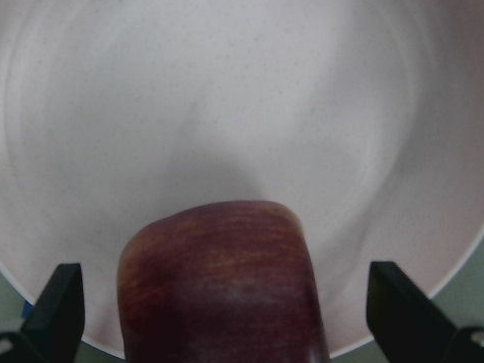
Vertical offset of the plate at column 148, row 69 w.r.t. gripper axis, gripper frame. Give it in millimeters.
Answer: Up by 68 millimeters.
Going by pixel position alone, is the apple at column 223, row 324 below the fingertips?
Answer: Yes.
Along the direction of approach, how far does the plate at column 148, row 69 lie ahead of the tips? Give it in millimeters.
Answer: About 31 millimeters.
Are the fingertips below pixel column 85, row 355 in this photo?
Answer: No.
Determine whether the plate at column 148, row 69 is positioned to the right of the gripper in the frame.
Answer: No.
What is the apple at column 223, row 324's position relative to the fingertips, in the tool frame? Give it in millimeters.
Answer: Left by 1 millimeter, down by 0 millimeters and back by 29 millimeters.
